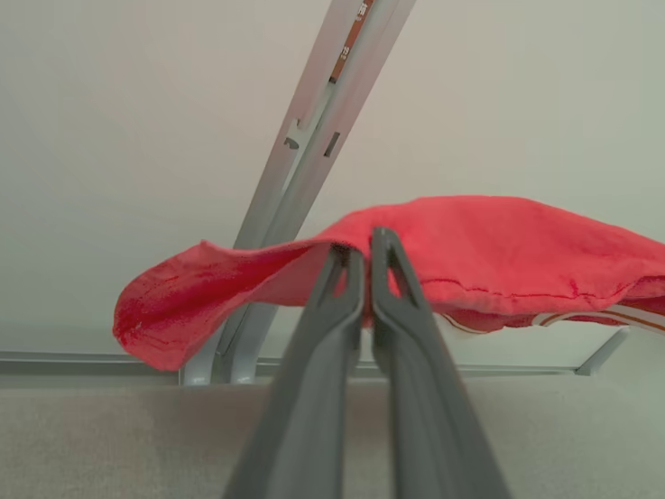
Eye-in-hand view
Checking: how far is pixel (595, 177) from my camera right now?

0.688 m

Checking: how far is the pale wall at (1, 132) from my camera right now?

0.412 m

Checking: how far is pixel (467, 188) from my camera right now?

0.626 m

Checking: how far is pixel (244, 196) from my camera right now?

0.534 m

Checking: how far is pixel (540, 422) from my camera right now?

0.519 m

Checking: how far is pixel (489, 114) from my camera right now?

0.555 m

